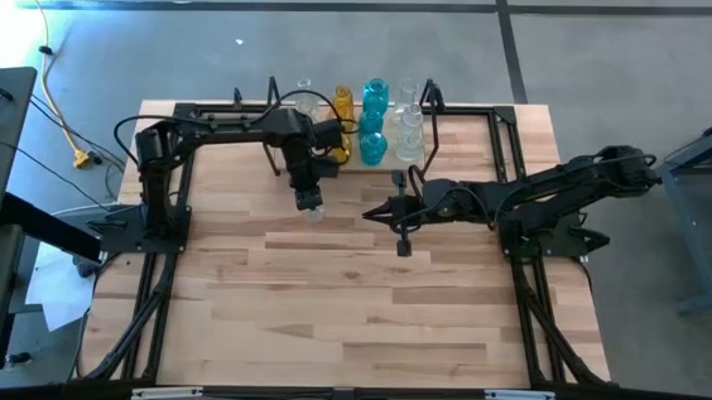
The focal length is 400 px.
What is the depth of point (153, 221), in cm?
90.0
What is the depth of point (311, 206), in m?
0.856
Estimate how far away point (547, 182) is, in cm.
71.5
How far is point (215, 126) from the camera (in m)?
0.719
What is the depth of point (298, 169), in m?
0.877
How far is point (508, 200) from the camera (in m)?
0.752
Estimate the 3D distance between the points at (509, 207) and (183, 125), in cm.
62.1
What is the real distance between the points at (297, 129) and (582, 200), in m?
0.570
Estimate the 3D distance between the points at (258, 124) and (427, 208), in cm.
37.3
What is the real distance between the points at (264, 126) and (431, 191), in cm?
33.5
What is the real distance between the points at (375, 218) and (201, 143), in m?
0.389
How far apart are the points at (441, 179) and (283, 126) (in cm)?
31.5
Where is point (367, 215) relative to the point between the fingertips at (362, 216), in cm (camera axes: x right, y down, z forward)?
1.0, -0.4, -1.2
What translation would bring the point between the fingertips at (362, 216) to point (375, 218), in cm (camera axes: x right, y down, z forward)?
2.6, 0.3, -2.2
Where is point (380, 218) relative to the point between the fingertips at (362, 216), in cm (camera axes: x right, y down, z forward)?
3.6, 0.2, -2.9
